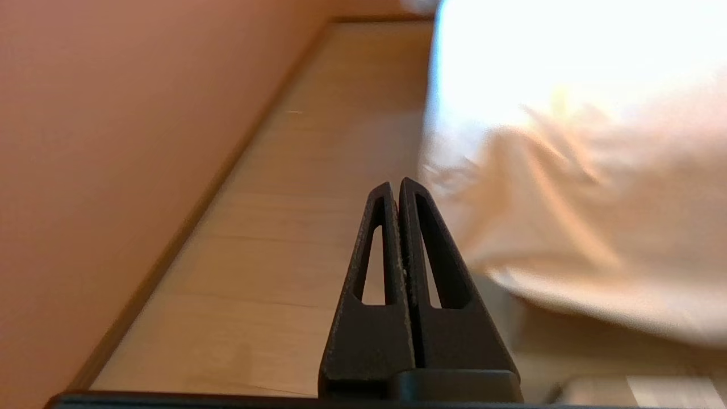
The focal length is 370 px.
Q1. What distance is pixel (527, 270) from the camera at, in cm? Spell it out.
A1. forty-nine centimetres

Q2. Work out how far pixel (579, 33) is from the camera's viewpoint. Give it in cm. Spell it out.
A2. forty-nine centimetres

Q3. am i right that pixel (75, 102) is further from camera than pixel (303, 123)
A3. no

